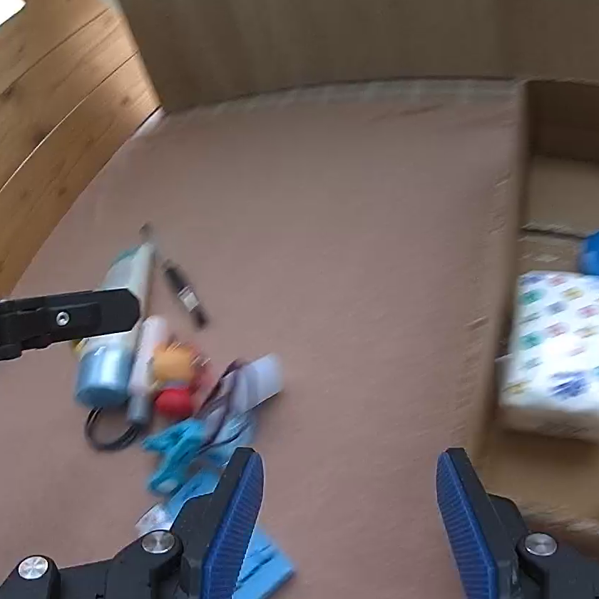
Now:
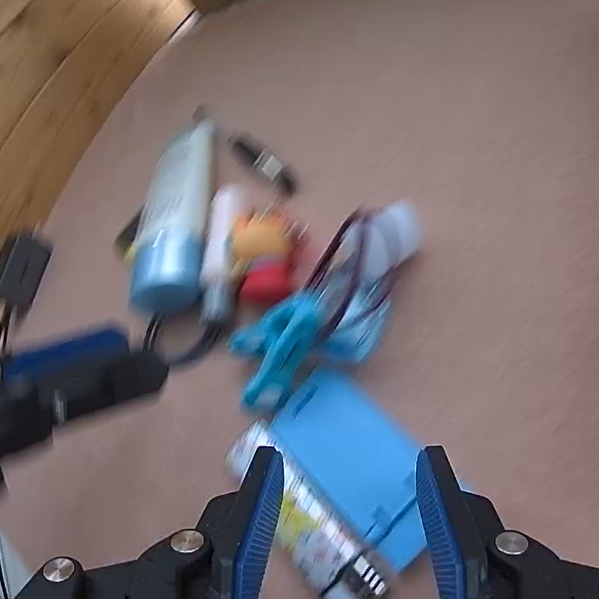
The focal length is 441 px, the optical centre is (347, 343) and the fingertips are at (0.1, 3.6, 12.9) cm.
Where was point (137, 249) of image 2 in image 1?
[84, 353]
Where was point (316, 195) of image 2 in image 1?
[219, 331]
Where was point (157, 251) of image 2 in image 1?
[99, 360]
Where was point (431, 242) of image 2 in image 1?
[289, 386]
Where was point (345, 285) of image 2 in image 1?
[220, 415]
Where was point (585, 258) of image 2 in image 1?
[398, 408]
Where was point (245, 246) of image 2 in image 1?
[162, 369]
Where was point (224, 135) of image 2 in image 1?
[161, 261]
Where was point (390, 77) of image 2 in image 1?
[292, 227]
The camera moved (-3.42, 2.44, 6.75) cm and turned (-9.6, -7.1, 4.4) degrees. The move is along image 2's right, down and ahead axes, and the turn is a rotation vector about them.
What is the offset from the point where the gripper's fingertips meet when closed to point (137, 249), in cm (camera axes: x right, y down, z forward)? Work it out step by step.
In image 1: (84, 353)
Lens distortion: too large to triangulate
Depth ≈ 20.7 cm
Right of the camera ≈ -10.9 cm
Down from the camera ≈ -4.9 cm
From the fingertips = (right, down, depth) - fingertips = (-10.9, -4.9, 20.7) - (0.1, 3.6, 12.9) = (-11.0, -8.5, 7.8) cm
Between the fingers? no
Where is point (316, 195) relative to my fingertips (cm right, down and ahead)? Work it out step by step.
In image 1: (219, 331)
Lens distortion: too large to triangulate
Depth ≈ 20.7 cm
Right of the camera ≈ -1.5 cm
Down from the camera ≈ -7.2 cm
From the fingertips = (right, down, depth) - fingertips = (-1.5, -7.2, 20.7) - (0.1, 3.6, 12.9) = (-1.6, -10.8, 7.8) cm
Between the fingers? no
